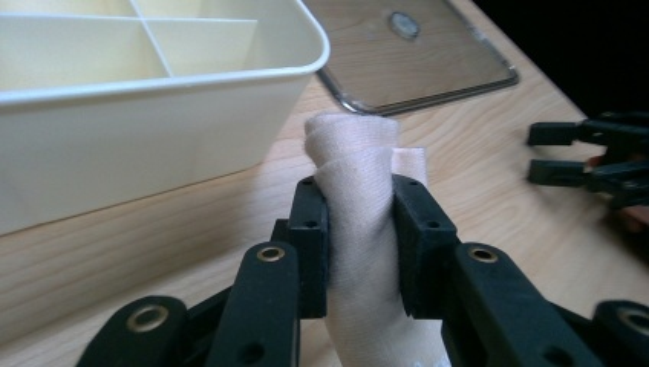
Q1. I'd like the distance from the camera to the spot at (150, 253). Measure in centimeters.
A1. 14.4 cm

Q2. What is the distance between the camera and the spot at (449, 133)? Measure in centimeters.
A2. 28.8 cm

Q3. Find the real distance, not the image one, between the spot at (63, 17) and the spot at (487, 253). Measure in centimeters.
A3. 16.4 cm

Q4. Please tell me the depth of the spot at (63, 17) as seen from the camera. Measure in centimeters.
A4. 12.5 cm

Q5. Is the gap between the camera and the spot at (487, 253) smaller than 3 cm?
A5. no

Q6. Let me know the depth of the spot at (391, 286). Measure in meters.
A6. 0.088 m

